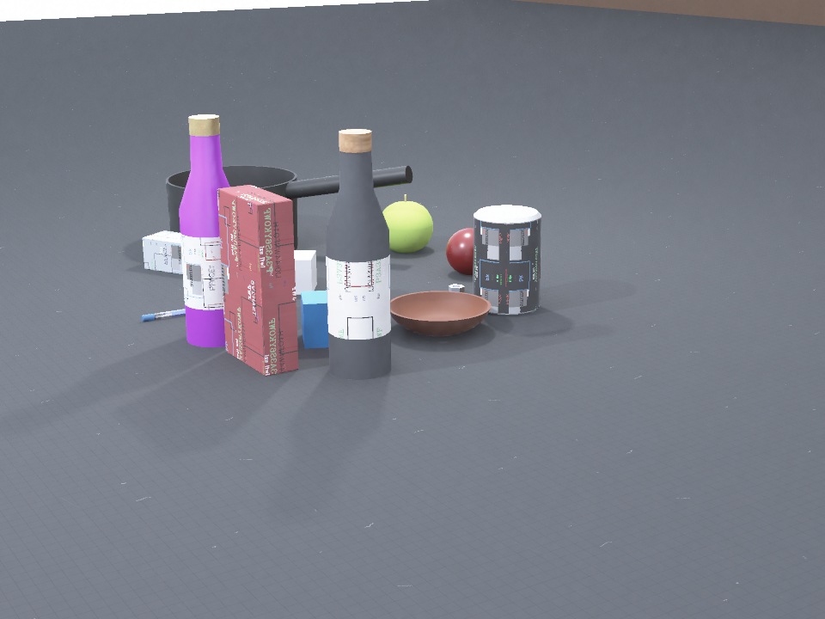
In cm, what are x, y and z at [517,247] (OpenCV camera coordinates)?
(11.3, -6.7, 139.0)

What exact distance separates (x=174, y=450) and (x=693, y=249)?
2.819ft

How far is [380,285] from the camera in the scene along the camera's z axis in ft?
3.971

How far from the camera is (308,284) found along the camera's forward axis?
1499 mm

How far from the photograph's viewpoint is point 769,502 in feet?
3.167

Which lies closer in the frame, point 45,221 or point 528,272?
point 528,272

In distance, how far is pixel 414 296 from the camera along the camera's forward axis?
141.1 centimetres

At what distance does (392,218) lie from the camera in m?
1.655

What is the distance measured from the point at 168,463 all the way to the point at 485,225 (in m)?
0.493

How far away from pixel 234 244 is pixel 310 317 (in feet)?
0.379

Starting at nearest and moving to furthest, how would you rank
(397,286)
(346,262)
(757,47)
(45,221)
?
(346,262) < (397,286) < (45,221) < (757,47)

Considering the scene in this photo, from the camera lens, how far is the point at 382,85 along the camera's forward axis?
3.347m

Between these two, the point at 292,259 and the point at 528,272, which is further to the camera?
the point at 528,272

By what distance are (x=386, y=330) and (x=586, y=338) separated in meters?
0.234

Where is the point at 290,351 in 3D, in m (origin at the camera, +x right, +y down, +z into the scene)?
(-0.118, 0.040, 1.247)

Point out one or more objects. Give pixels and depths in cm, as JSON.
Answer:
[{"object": "box", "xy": [259, 278], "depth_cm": 121.4}, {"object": "bowl", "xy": [439, 310], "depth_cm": 141.0}]

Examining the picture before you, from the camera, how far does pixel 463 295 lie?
1409 millimetres

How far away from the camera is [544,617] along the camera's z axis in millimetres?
810
